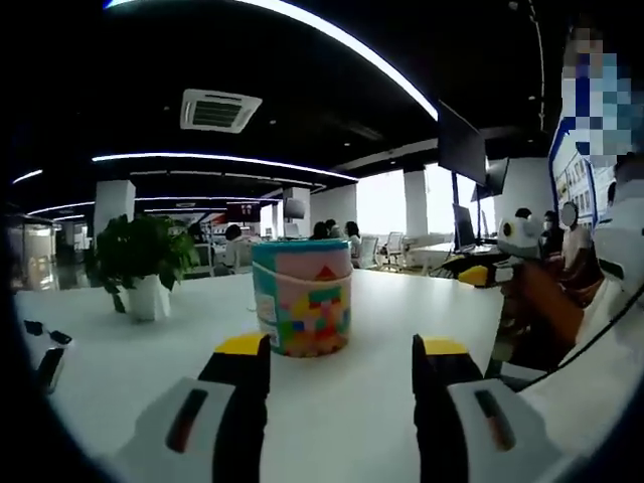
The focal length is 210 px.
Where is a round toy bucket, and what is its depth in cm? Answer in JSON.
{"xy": [300, 277], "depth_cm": 32.5}
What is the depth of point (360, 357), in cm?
33.4
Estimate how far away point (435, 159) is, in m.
4.425
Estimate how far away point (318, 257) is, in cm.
33.1
